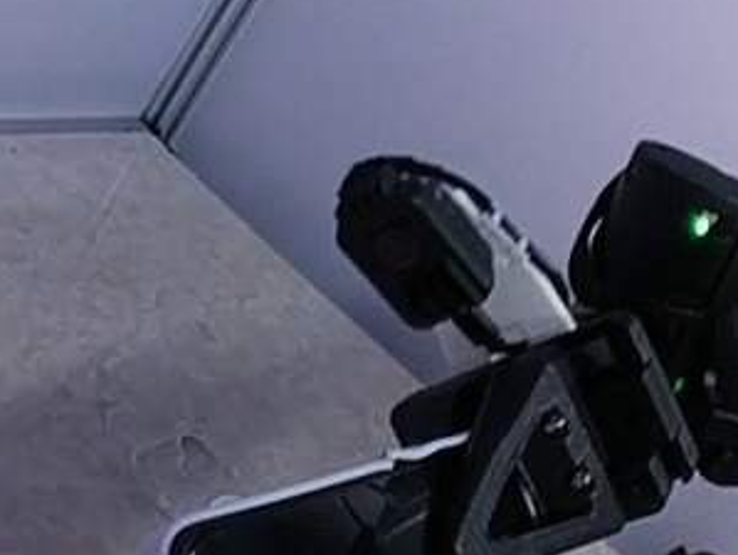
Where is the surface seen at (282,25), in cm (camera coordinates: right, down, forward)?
(-8.6, -25.0, 84.0)

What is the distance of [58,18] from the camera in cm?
66.1

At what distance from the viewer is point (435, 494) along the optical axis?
241 mm

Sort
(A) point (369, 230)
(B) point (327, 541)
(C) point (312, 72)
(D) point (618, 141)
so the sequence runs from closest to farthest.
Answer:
(B) point (327, 541)
(A) point (369, 230)
(D) point (618, 141)
(C) point (312, 72)

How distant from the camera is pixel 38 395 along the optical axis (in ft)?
1.511

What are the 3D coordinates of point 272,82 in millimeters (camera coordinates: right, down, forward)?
(-96, -195, 855)

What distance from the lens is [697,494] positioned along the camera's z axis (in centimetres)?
74.1

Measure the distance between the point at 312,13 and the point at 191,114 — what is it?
6.94 inches

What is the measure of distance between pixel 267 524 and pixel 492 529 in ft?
0.265

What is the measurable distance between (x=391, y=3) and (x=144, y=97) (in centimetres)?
27.1

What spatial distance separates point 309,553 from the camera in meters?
0.193

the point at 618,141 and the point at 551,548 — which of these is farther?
the point at 618,141

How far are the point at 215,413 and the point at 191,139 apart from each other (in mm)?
434

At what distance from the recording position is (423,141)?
0.798 metres

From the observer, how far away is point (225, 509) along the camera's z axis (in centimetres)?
18.0

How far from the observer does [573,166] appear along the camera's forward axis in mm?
744

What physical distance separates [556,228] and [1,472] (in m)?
0.517

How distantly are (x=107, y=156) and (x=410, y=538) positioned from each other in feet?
1.935

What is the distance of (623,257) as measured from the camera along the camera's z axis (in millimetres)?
352

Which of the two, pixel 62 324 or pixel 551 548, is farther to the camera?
pixel 62 324

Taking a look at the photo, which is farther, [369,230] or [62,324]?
[62,324]

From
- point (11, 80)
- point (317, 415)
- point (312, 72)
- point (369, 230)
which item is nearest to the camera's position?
point (369, 230)

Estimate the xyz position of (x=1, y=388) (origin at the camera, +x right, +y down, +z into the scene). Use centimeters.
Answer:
(-19.9, 6.4, 44.6)
